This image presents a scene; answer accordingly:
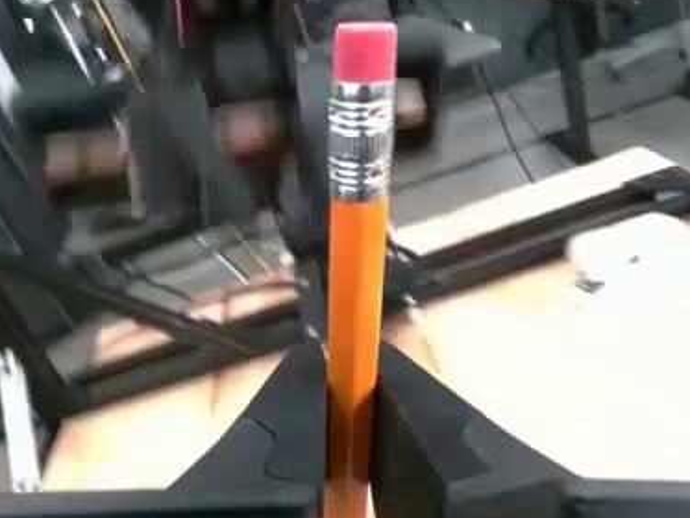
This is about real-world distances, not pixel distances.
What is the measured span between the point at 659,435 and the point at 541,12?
11.605ft

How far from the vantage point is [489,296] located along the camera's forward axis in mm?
632

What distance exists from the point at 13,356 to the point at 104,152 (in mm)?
494

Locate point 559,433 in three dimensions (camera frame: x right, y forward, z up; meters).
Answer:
(0.158, 0.459, -0.130)

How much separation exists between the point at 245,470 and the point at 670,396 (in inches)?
18.88

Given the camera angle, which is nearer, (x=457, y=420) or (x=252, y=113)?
(x=457, y=420)

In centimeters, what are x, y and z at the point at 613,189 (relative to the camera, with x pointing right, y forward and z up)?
(30.7, 71.9, 8.0)

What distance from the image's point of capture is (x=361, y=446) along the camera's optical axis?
0.09 metres

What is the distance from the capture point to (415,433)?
2.75 inches

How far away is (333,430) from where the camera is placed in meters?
0.09

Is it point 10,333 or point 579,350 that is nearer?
point 579,350

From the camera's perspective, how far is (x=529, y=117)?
131.94 inches

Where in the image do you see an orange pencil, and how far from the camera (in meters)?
[356,246], 0.080 meters

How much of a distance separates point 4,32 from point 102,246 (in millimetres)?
2910

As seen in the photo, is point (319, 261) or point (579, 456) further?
point (319, 261)

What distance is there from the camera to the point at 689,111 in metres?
2.93

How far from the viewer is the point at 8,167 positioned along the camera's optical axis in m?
2.90

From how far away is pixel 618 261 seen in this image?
1.917 feet
